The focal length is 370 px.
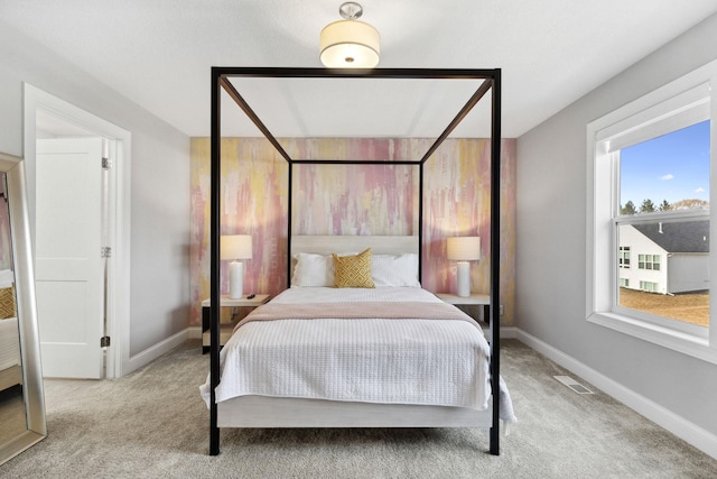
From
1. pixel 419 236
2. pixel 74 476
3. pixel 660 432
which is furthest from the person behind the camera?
pixel 419 236

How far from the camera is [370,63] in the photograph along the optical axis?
207 cm

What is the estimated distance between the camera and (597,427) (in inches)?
85.4

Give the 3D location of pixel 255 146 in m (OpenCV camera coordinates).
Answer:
(-1.18, -1.07, 4.21)

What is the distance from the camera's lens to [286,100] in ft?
10.2

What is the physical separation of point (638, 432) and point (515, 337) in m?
2.08

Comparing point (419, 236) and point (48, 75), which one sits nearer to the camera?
point (48, 75)

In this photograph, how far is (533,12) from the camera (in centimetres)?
192

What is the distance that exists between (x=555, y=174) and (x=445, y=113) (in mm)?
1179

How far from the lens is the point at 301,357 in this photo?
1.88m

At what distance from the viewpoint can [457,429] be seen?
85.7 inches

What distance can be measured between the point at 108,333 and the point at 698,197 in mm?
4313

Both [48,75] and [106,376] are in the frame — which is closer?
[48,75]

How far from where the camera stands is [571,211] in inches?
125

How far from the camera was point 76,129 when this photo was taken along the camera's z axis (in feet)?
10.2

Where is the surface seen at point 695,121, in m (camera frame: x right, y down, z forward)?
(1.98, -0.69, 2.16)

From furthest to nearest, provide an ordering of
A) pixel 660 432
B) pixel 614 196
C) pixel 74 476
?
pixel 614 196 → pixel 660 432 → pixel 74 476

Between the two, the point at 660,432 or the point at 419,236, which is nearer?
the point at 660,432

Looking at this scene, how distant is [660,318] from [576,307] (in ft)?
2.34

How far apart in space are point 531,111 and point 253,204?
3.01 meters

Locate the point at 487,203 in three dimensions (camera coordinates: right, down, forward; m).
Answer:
(1.49, -0.41, 4.20)

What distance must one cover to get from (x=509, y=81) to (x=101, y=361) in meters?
3.87

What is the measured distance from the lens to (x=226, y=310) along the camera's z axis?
4160 mm
